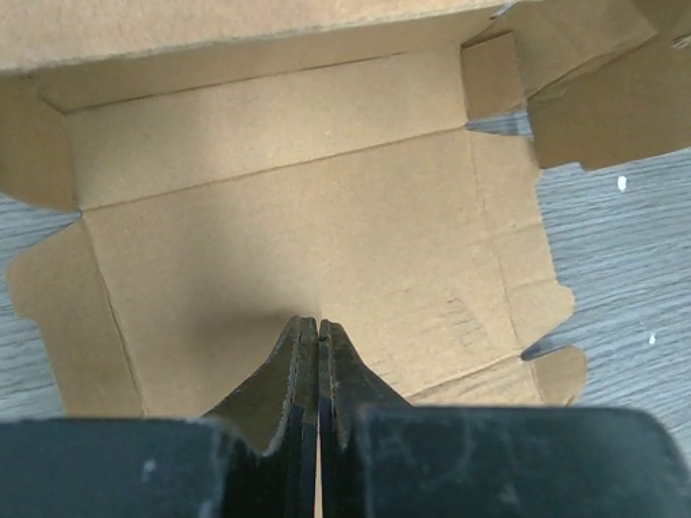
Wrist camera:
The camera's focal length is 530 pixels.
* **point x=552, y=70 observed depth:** 16 centimetres
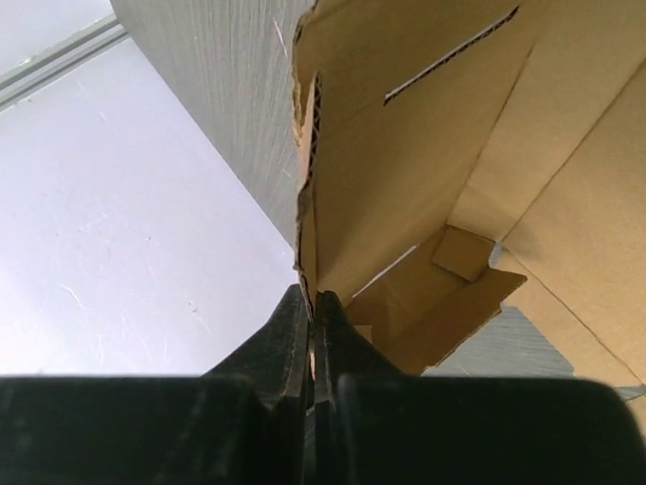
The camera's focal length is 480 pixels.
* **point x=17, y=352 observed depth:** 67 centimetres
